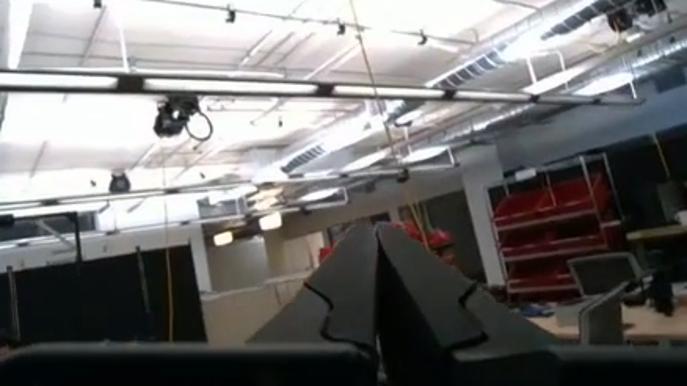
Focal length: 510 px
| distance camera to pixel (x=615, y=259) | 286cm |
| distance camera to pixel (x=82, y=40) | 311cm |
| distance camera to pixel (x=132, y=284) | 434cm |
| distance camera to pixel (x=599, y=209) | 418cm |
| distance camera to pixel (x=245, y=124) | 498cm |
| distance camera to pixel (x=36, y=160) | 480cm |
